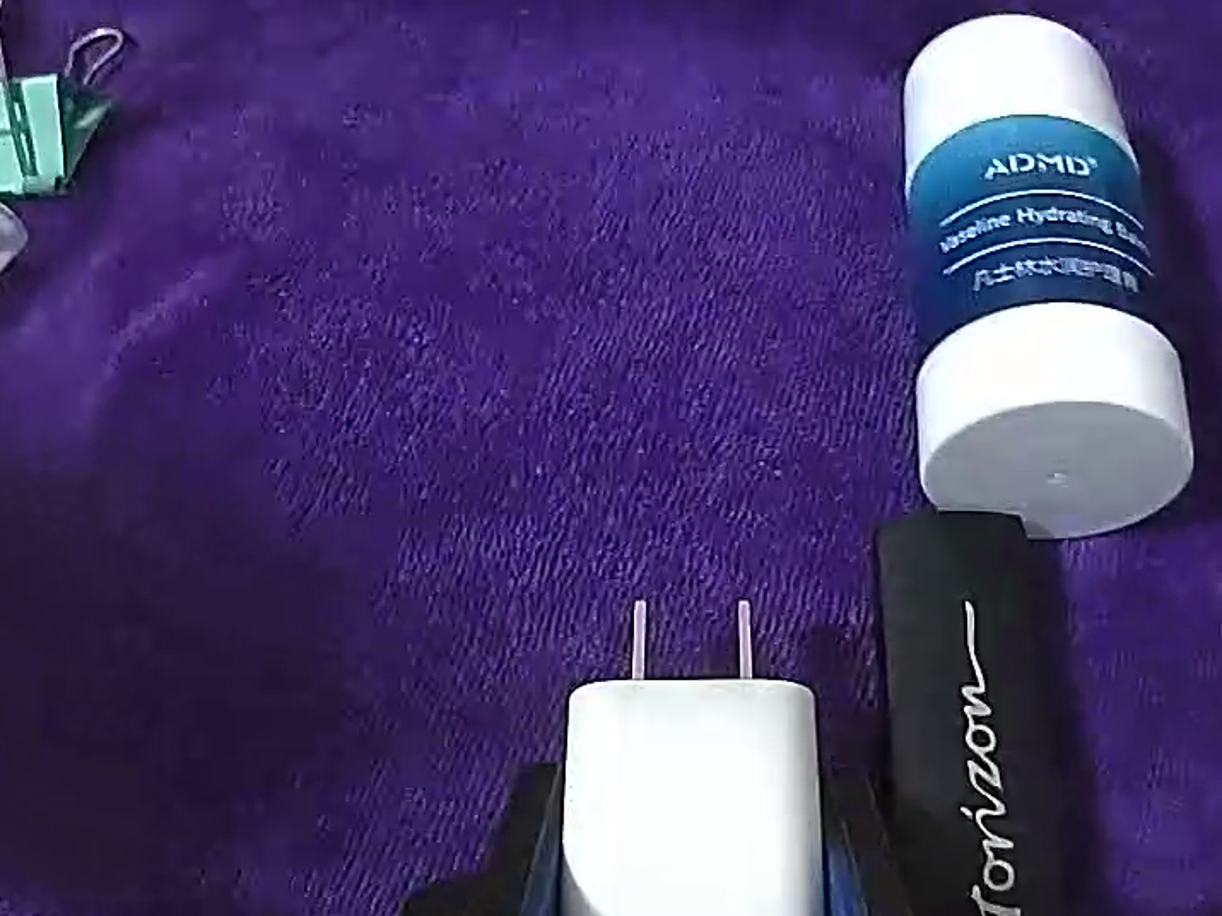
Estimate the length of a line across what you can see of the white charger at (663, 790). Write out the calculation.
Real size ≈ 2.7 cm
Edges: (563, 790), (819, 790)
Apparent size = 819 - 563 = 256 px
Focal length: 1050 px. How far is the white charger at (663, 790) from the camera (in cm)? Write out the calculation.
Depth = focal length * real size / apparent size = 1050 * 2.7 / 256 = 11.1 cm
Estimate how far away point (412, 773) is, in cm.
13.3
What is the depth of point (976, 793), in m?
0.117
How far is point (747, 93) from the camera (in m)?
0.185
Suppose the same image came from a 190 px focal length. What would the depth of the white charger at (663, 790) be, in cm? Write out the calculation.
Depth = focal length * real size / apparent size = 190 * 2.7 / 256 = 2.0 cm
